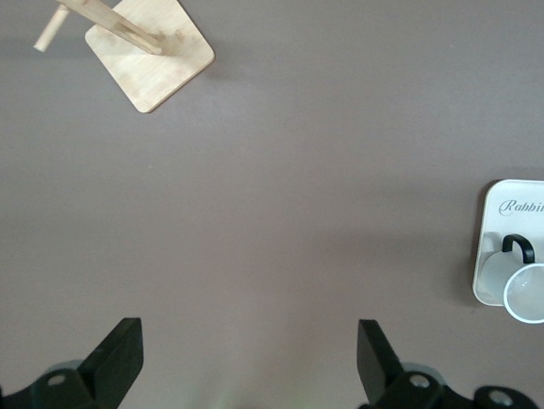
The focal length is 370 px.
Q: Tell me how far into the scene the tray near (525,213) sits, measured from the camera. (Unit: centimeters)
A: 61.0 cm, roughly.
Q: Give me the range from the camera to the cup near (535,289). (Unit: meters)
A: Depth: 0.616 m.
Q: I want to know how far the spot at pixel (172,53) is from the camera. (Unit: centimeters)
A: That's 59.4 cm.
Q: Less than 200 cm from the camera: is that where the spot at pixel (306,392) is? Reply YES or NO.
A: YES
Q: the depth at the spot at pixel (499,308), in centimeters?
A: About 64.7 cm from the camera.
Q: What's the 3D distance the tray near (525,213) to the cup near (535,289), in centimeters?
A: 13.2 cm
